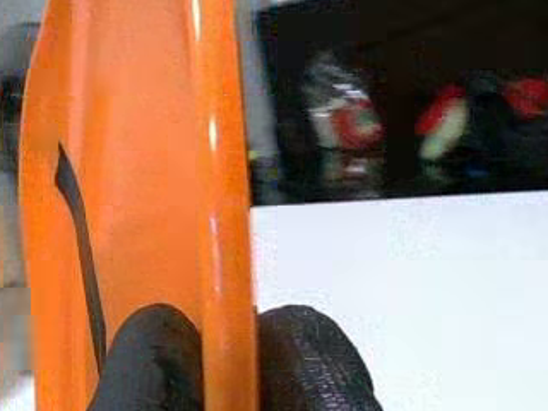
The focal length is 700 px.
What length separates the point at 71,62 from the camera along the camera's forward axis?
17.0 centimetres

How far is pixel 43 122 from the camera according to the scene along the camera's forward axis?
0.198 m

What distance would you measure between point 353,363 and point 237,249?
0.022 meters

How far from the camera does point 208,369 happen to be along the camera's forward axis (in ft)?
0.214

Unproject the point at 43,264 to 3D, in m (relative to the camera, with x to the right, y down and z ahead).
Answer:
(-0.071, 0.018, 0.205)

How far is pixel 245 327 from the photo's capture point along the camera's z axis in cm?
6.6

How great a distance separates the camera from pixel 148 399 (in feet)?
0.218

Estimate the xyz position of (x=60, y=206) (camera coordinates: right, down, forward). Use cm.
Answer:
(-6.1, 0.0, 19.3)

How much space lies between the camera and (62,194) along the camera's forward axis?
189 mm

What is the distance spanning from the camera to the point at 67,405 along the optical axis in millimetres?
191

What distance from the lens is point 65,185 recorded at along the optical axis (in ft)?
0.600

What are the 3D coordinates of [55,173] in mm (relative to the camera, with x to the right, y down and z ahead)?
(-63, -9, 195)

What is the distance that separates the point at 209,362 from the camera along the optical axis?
0.213 ft
